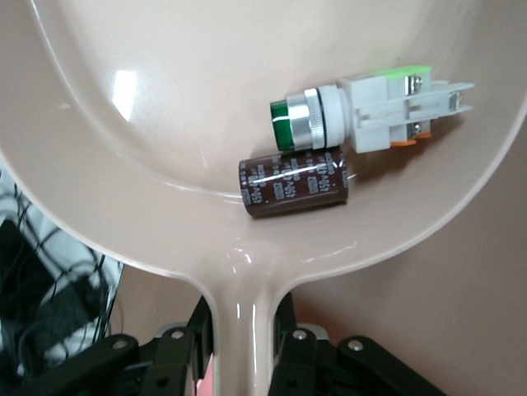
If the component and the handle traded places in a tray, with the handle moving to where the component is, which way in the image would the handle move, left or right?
right
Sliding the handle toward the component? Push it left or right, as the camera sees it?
right
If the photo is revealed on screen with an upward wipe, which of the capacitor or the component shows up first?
the capacitor
